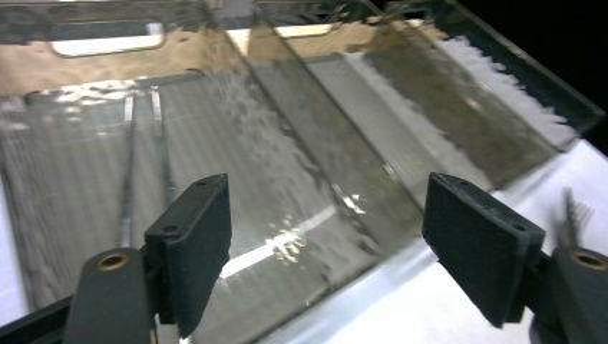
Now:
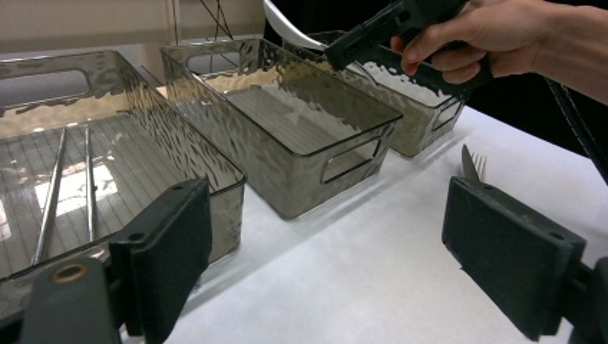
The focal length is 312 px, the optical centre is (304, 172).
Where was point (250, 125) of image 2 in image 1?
[370, 154]
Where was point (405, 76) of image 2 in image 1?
[512, 78]
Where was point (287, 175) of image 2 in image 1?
[404, 229]
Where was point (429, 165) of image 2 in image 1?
[521, 202]
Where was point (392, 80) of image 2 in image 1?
[490, 78]
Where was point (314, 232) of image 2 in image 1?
[405, 281]
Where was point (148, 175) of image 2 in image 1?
[227, 173]
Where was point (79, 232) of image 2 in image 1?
hidden
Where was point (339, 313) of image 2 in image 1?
out of view
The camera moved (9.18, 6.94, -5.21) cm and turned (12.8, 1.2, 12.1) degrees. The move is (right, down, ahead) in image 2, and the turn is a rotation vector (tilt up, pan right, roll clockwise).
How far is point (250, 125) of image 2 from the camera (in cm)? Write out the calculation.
In image 1: (370, 154)
Lens distortion: small
Corrected for the turn = (370, 154) rotated by (-12.8, -1.2, -12.1) degrees = (366, 211)
Disparity in x = 366 − 250 = 116 px
Pixels from centre = 366 − 304 = 62 px
Depth = (focal length × move right − pixels from centre × move ahead) / disparity = (312 × 9.18 − 62 × (-5.21)) / 116 = (2864.16 − (-323.02)) / 116 = 3187.18 / 116 = 27.5 cm
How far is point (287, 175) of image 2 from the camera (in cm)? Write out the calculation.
In image 1: (404, 229)
Lens distortion: small
Corrected for the turn = (404, 229) rotated by (-12.8, -1.2, -12.1) degrees = (421, 281)
Disparity in x = 421 − 287 = 134 px
Pixels from centre = 421 − 304 = 117 px
Depth = (focal length × move right − pixels from centre × move ahead) / disparity = (312 × 9.18 − 117 × (-5.21)) / 134 = (2864.16 − (-609.57)) / 134 = 3473.73 / 134 = 25.9 cm
